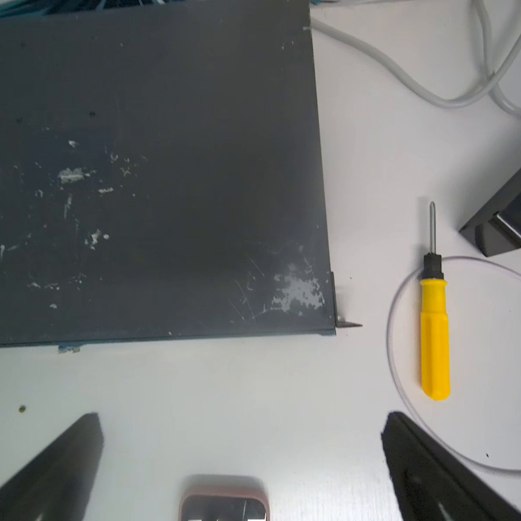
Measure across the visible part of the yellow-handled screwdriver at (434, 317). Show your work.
Physical span ≈ 16.4 cm
Edge pixels: (432, 202), (436, 400)
Apparent span = √((436 − 432)² + (400 − 202)²) = 198 px
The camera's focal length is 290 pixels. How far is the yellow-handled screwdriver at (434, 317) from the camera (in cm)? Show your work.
Distance from the camera = focal length × physical span ÷ apparent span = 290 × 16.4 ÷ 198 = 24.0 cm
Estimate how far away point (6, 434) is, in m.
0.264
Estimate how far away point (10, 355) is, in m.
0.276
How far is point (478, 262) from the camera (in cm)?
26.7
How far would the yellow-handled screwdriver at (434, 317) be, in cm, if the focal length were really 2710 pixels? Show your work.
Distance from the camera = focal length × physical span ÷ apparent span = 2710 × 16.4 ÷ 198 = 224.5 cm
